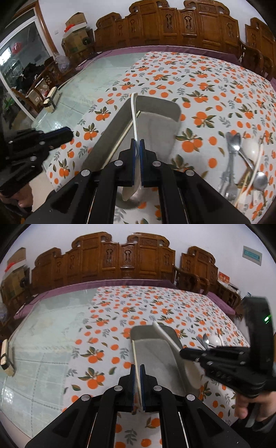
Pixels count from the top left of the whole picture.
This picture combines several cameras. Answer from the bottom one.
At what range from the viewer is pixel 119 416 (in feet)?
0.564

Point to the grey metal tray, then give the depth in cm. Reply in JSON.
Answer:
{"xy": [155, 360], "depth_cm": 26.8}

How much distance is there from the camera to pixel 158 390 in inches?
3.03

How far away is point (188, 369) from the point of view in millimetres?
206

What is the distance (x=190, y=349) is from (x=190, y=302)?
49.3cm

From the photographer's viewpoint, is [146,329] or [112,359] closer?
[112,359]

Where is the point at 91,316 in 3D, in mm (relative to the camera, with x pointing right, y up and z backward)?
(-182, 98, -379)

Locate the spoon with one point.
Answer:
(165, 336)

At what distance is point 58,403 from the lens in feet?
0.542

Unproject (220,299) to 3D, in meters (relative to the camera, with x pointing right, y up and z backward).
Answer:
(1.153, 0.573, -1.048)

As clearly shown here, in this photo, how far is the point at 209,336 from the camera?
35.2cm

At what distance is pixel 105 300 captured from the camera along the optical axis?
18.39 inches

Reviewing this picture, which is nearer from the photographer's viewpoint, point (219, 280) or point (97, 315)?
point (97, 315)

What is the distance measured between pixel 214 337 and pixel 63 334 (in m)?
0.558

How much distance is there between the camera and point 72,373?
0.222 m

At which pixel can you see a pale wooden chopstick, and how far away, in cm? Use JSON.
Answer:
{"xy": [134, 355], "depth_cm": 26.6}

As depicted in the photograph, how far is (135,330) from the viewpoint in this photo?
11.03 inches

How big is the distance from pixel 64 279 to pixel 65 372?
4.544ft

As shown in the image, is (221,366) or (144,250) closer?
(221,366)

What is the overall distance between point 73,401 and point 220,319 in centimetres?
74.1
